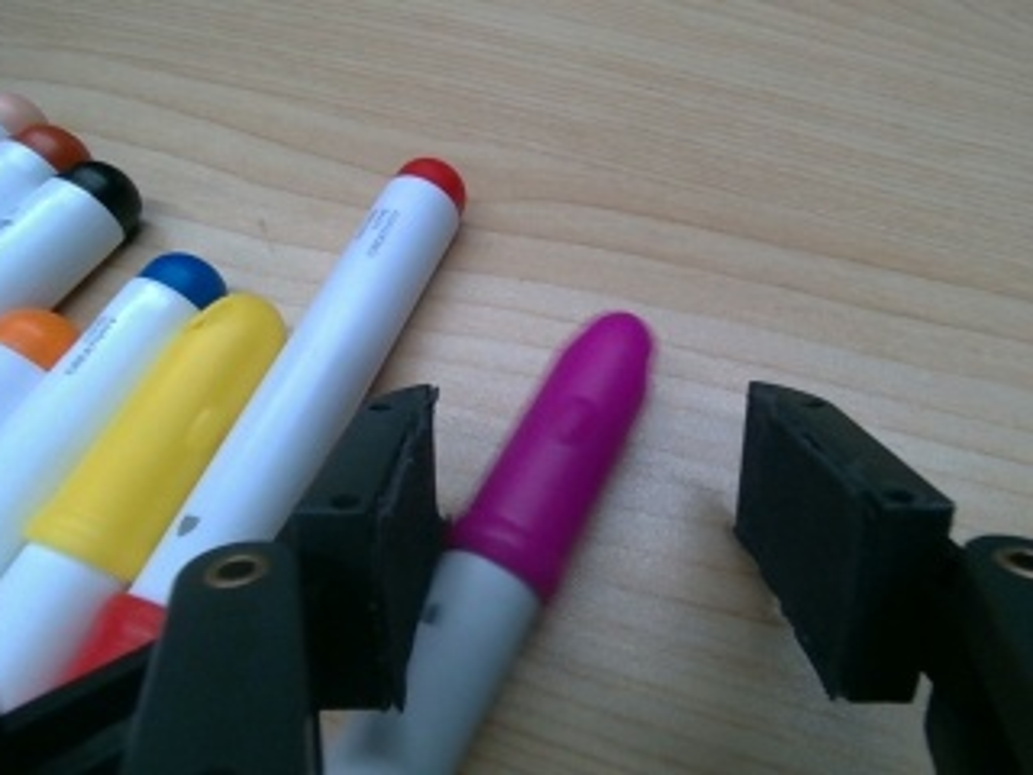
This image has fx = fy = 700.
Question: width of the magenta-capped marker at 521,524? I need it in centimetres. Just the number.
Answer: 1.5

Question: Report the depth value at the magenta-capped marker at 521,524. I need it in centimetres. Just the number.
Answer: 9.4

